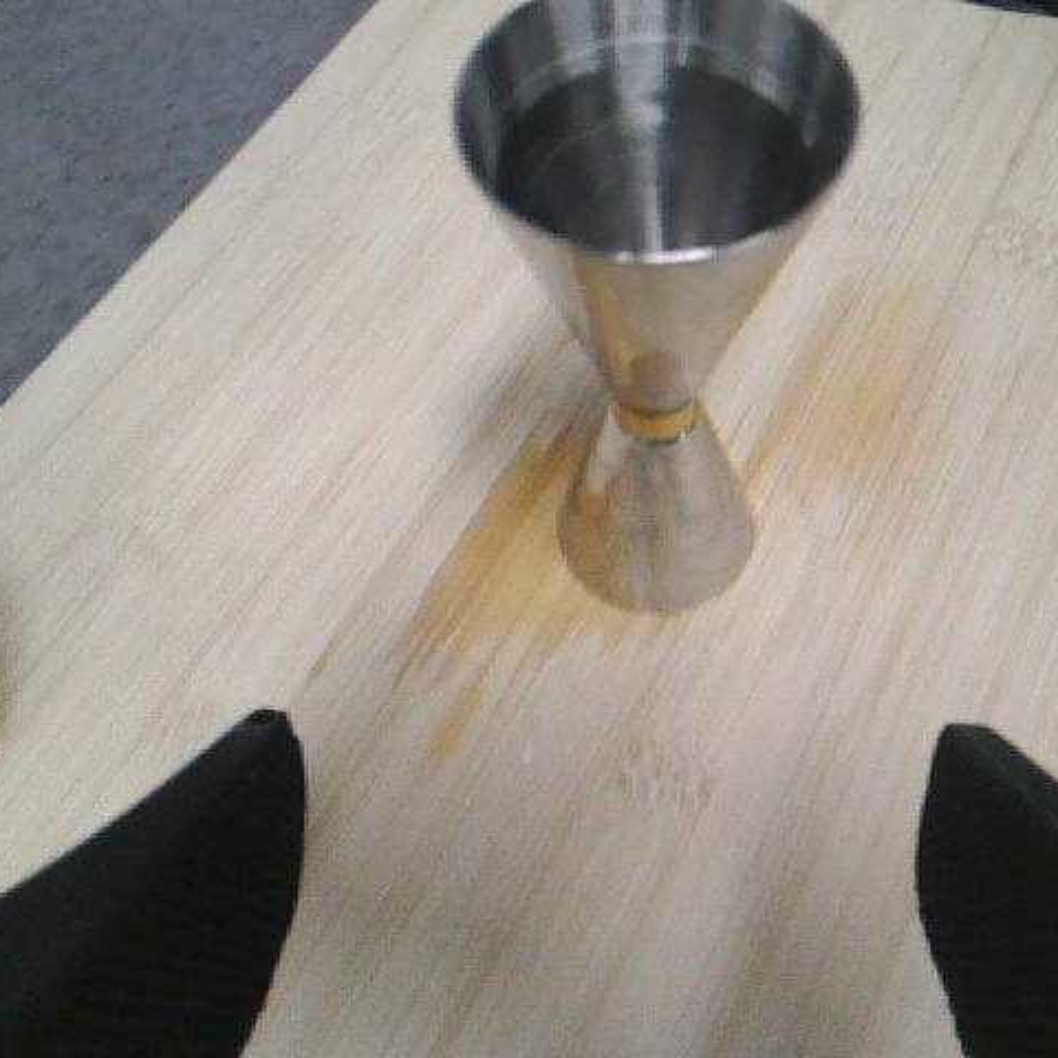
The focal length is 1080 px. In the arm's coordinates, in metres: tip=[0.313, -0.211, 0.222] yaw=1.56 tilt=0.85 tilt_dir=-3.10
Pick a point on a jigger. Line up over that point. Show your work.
Jigger: at (657, 144)
Where the gripper would land: (628, 904)
Error right in the picture ≈ 0.004 m
Error up in the picture ≈ 0.082 m
Picture right, in the arm's axes = (cos(yaw), sin(yaw)) = (cos(1.56), sin(1.56)) = (0.011, 1.000)
Picture up, in the arm's axes = (-sin(yaw), cos(yaw)) = (-1.000, 0.011)
Move = error right * picture right + error up * picture up = 0.004 * (0.011, 1.000) + 0.082 * (-1.000, 0.011) = (-0.082, 0.005) m
Target = tip + move = (0.313, -0.211) + (-0.082, 0.005) = (0.231, -0.206) m
Distance to move = sqrt((-0.082)^2 + 0.005^2) = 0.082 m
Lined up to begin with (within 0.02 m)? 0.082 >= 0.02, so no
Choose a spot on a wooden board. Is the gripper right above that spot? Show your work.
Wooden board: at (1021, 402)
Where the gripper would land: (628, 904)
Error right in the picture ≈ 0.086 m
Error up in the picture ≈ 0.106 m
Picture right, in the arm's axes = (cos(yaw), sin(yaw)) = (cos(1.56), sin(1.56)) = (0.011, 1.000)
Picture up, in the arm's axes = (-sin(yaw), cos(yaw)) = (-1.000, 0.011)
Move = error right * picture right + error up * picture up = 0.086 * (0.011, 1.000) + 0.106 * (-1.000, 0.011) = (-0.105, 0.087) m
Target = tip + move = (0.313, -0.211) + (-0.105, 0.087) = (0.208, -0.124) m
Distance to move = sqrt((-0.105)^2 + 0.087^2) = 0.136 m
Lined up (within 0.02 m)? 0.136 >= 0.02, so no
